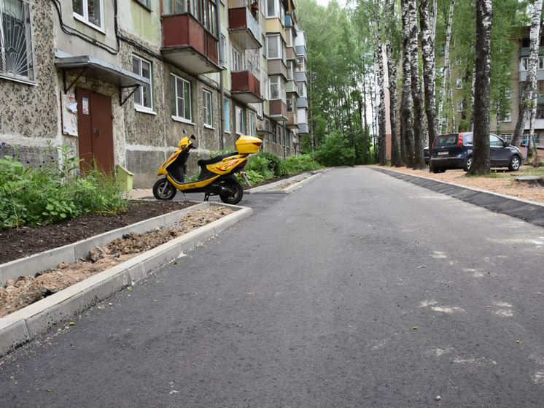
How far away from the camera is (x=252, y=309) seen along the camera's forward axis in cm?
346

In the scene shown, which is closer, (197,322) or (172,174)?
(197,322)

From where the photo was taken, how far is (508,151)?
19422 millimetres

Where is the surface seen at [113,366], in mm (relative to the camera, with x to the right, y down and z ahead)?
(-866, 884, 2566)

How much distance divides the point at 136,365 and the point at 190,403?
54 cm

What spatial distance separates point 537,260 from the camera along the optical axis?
4.63 meters

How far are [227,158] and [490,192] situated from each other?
18.2ft

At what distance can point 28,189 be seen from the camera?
18.7 feet

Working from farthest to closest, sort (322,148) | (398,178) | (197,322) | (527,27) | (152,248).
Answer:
(322,148)
(527,27)
(398,178)
(152,248)
(197,322)

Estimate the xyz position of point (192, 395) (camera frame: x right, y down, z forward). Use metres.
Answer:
(-0.38, 0.91, 2.23)

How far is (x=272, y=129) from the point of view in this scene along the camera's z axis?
39.4 meters

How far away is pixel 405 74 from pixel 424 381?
85.2 feet

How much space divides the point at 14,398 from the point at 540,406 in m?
2.40

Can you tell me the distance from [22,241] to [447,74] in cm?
3784

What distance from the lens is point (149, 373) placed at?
2467 millimetres

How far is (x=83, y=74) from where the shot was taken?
11.7 meters

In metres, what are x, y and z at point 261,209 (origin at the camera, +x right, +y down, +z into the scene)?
(-0.22, 0.12, 9.59)

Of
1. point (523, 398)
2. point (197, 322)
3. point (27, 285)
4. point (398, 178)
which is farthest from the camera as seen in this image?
point (398, 178)

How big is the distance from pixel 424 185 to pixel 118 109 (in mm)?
9863

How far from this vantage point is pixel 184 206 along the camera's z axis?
8367 millimetres

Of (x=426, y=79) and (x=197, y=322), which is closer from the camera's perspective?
(x=197, y=322)

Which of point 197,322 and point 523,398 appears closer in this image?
point 523,398

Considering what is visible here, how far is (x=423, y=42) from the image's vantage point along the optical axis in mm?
22234
